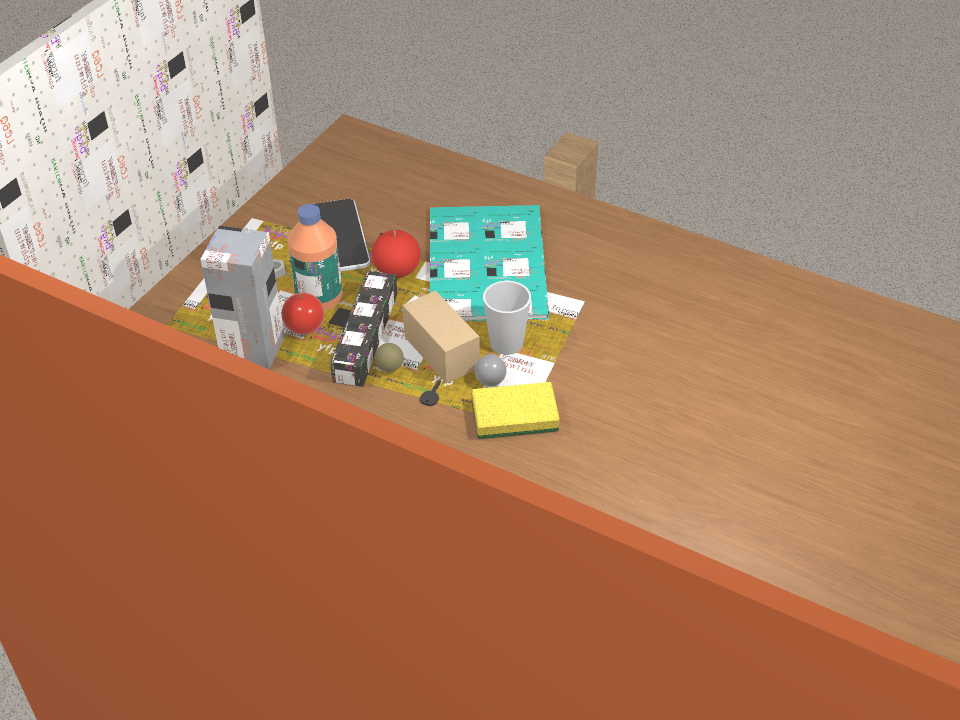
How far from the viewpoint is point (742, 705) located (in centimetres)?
110.3

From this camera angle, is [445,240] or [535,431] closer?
[535,431]

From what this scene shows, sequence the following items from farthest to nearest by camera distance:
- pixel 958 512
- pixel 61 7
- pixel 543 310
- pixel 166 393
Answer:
1. pixel 61 7
2. pixel 543 310
3. pixel 958 512
4. pixel 166 393

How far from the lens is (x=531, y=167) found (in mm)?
3726

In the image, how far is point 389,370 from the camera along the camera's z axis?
6.007 feet

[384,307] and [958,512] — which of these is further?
[384,307]

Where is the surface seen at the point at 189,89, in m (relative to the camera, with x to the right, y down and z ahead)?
(-0.461, -0.430, 2.148)

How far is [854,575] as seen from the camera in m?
1.60

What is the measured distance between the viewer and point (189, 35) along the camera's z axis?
6.893 ft

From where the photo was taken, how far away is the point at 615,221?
6.805 ft

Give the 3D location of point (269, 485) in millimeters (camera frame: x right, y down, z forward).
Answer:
(-198, 118, 1270)

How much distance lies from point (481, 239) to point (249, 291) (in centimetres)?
42.0

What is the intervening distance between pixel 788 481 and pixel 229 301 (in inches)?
29.78

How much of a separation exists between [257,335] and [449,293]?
0.970ft

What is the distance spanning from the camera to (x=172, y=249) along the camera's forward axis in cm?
225.9

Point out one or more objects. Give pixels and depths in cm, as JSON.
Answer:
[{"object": "ball", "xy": [389, 357], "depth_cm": 182.0}]

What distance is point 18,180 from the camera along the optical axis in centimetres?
188.1

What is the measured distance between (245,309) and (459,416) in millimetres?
315
